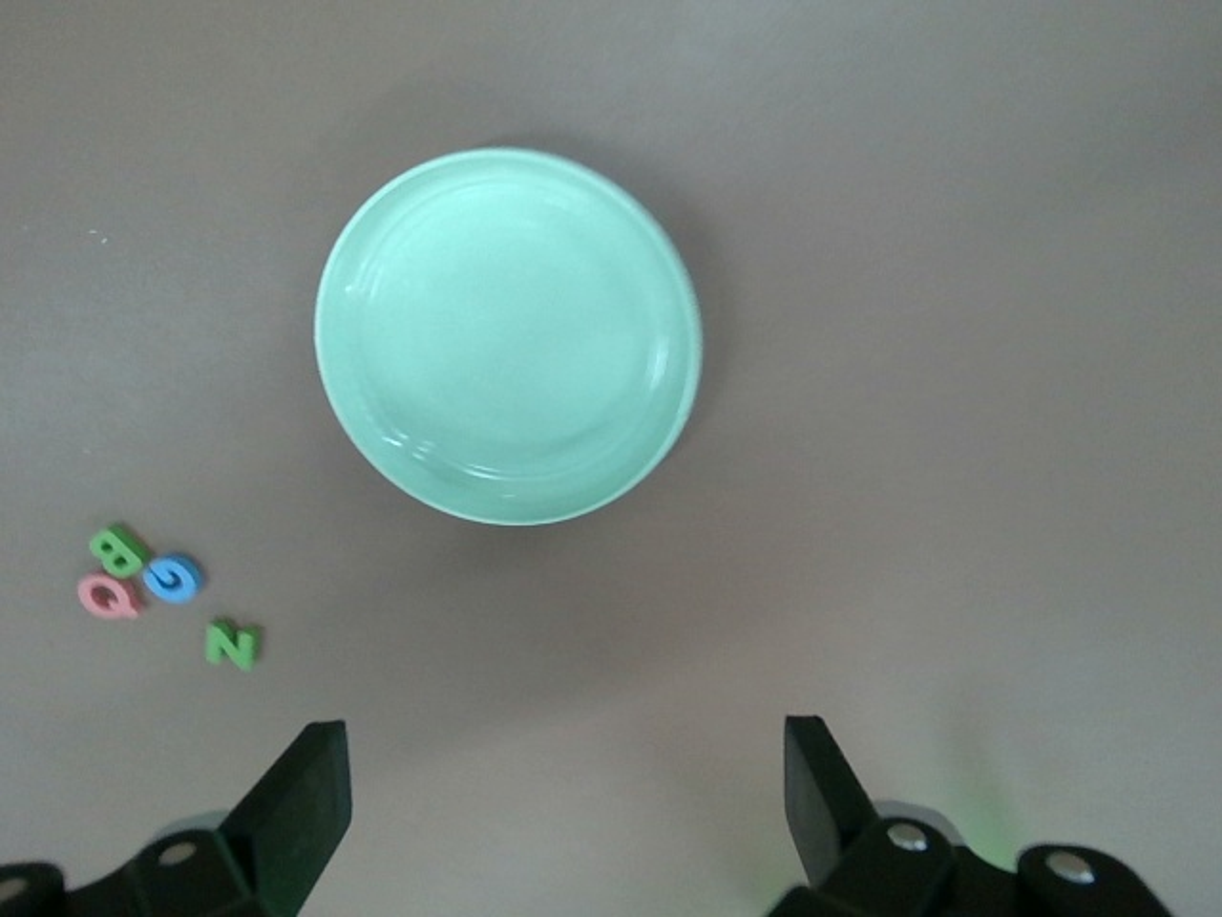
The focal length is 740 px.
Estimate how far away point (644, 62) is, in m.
0.35
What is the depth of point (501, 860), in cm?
57.1
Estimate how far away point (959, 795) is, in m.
0.53
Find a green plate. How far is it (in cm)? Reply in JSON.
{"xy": [510, 335], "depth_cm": 40.1}
